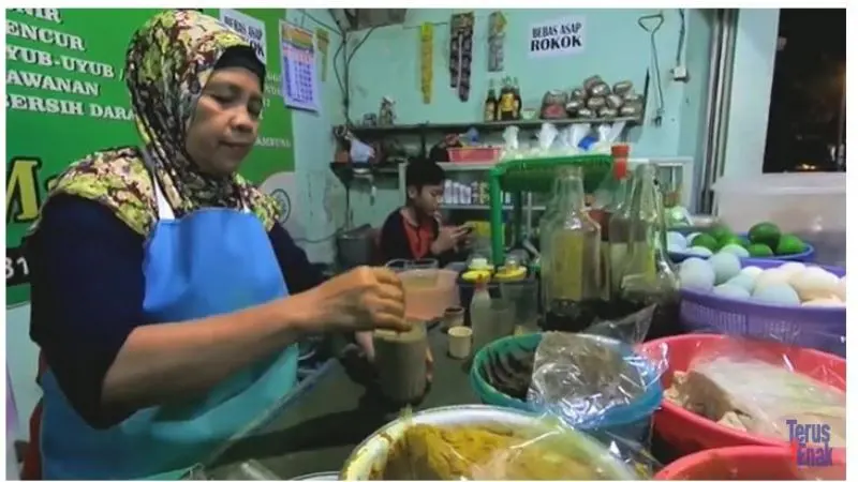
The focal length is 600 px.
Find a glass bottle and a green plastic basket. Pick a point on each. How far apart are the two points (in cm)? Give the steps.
Glass bottle: at (648, 256), depth ≈ 115.1 cm
Green plastic basket: at (534, 183), depth ≈ 162.8 cm
Difference in the image plane ≈ 23.0 cm
Depth difference = 162.8 - 115.1 = 47.7 cm
Straight-line distance = √(difference in the image plane² + depth difference²) = √(23.0² + 47.7²) = 53.0 cm
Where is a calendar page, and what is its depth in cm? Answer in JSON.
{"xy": [298, 68], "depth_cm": 332.5}
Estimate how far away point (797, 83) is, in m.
2.841
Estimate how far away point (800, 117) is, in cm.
284.5
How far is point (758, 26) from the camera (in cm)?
288.8
